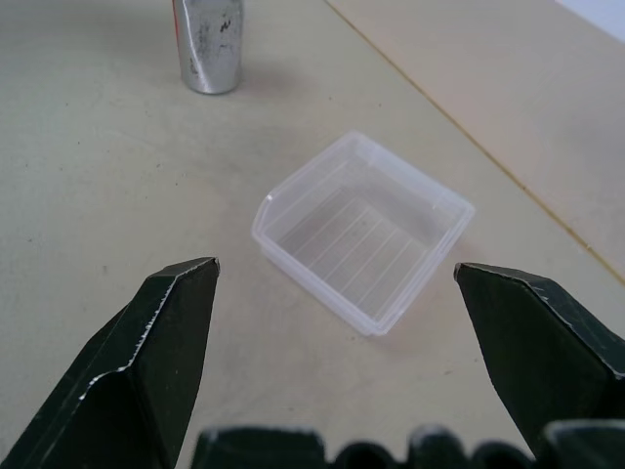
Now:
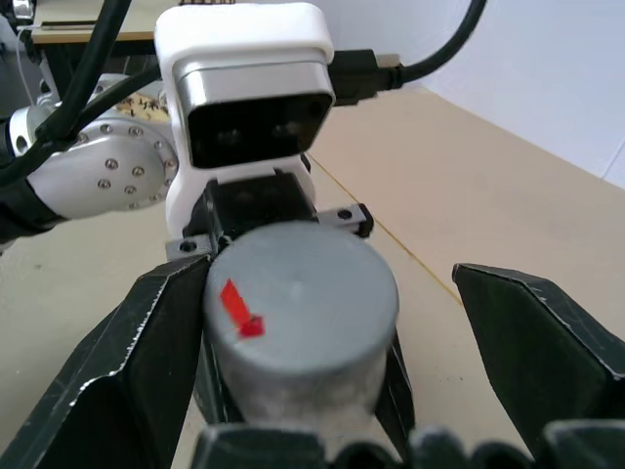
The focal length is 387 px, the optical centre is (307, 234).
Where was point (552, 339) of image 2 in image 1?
on the gripper
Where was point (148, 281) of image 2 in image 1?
on the gripper
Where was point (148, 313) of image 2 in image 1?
on the gripper
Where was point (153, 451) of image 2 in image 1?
on the gripper
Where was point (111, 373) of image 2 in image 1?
on the gripper
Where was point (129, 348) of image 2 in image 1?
on the gripper
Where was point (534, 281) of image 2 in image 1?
on the gripper
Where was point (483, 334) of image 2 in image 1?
on the gripper
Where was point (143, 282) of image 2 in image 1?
on the gripper
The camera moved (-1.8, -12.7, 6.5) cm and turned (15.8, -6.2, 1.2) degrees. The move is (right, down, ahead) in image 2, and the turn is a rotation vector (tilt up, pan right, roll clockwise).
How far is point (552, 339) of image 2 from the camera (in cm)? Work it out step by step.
Match in image 1: it moves with the camera, so can't triangulate
Depth ≈ 6.6 cm
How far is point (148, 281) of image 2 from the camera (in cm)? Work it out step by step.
Match in image 1: it moves with the camera, so can't triangulate
Depth ≈ 7.3 cm
